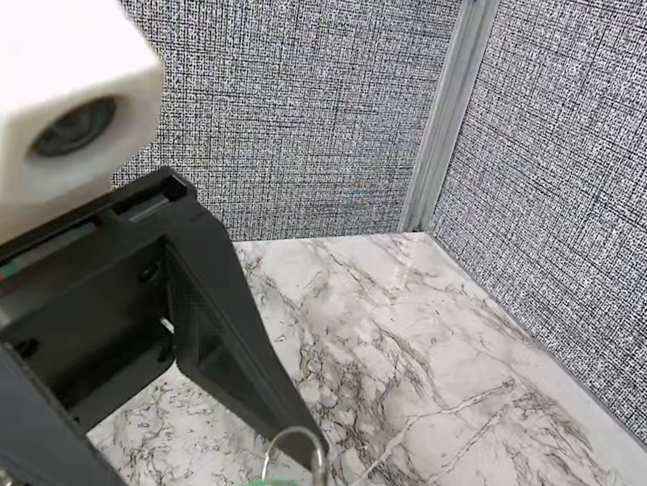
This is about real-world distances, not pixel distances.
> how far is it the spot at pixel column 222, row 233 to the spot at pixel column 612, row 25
My estimate is 62.3 cm.
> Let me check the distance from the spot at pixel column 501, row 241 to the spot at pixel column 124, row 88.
Roughly 73.3 cm.
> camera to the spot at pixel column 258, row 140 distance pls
Approximately 74.5 cm.
